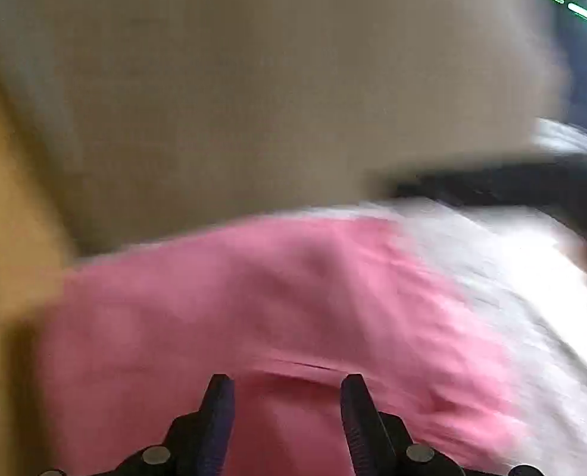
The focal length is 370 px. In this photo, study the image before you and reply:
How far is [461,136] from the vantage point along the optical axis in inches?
16.45

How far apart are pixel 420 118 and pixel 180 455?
1.347 feet

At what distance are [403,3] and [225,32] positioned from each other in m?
0.173

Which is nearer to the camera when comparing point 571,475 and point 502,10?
point 571,475

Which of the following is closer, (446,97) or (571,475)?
(571,475)

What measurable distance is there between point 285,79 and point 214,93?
7.1 cm

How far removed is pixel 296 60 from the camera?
0.328 m

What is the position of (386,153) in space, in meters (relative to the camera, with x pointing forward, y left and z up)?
(0.415, -0.108, 0.101)

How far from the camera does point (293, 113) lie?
36.6 centimetres

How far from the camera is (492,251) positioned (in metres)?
0.379

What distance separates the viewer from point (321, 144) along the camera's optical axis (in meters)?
0.394

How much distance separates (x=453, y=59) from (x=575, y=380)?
0.359 metres

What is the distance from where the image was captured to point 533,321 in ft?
1.034

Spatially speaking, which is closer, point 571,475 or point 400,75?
point 571,475

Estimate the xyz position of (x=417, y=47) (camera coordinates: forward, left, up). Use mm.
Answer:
(329, -127, 202)

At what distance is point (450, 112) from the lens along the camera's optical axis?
38.9cm

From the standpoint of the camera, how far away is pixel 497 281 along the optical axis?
349 mm

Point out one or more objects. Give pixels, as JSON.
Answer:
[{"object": "pink garment", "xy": [269, 302]}]
